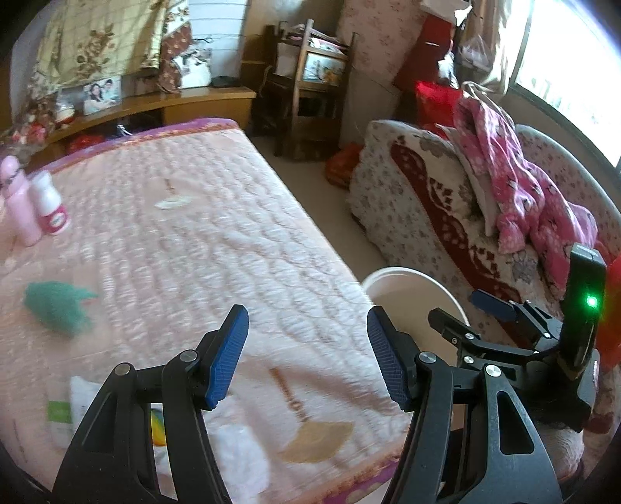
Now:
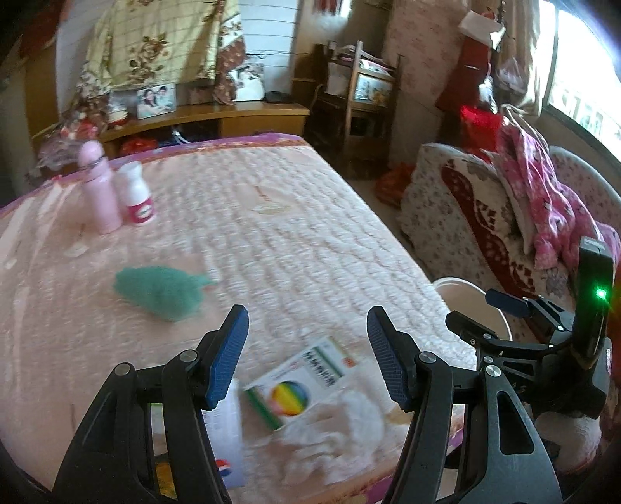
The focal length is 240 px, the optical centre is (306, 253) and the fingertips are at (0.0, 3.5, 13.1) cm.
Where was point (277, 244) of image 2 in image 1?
[171, 243]
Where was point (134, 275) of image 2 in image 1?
[33, 292]
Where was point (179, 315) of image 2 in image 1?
[69, 331]
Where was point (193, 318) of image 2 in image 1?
[83, 333]
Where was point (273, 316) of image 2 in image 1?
[155, 329]
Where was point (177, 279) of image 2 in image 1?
[60, 294]
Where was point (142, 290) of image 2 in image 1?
[38, 306]
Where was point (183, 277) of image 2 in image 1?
[66, 291]
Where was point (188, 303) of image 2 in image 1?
[70, 319]
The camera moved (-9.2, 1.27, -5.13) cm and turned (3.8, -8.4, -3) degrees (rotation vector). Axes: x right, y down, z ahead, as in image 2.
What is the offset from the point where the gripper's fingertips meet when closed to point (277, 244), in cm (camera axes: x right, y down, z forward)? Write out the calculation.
In image 1: (171, 243)
Lens distortion: too large to triangulate
Estimated depth ≈ 35.6 cm
Right of the camera = (x - centre x) * depth / focal length = (277 - 306) * 35.6 / 240 = -4.3 cm
Down from the camera = (y - centre y) * depth / focal length = (244 - 253) * 35.6 / 240 = -1.3 cm
Offset = (right, down, depth) - fingertips = (-4.3, -1.3, 35.6) - (0.0, 3.5, 13.1) = (-4.3, -4.8, 22.5) cm
Between the fingers? no
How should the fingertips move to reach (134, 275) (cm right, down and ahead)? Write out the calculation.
In image 1: (33, 292)
Lens distortion: too large to triangulate
Estimated depth ≈ 22.1 cm
Right of the camera ≈ -19.6 cm
Down from the camera ≈ 2.6 cm
Offset = (right, down, depth) - fingertips = (-19.6, 2.6, 22.1) - (0.0, 3.5, 13.1) = (-19.6, -0.9, 9.0) cm
Between the fingers? no
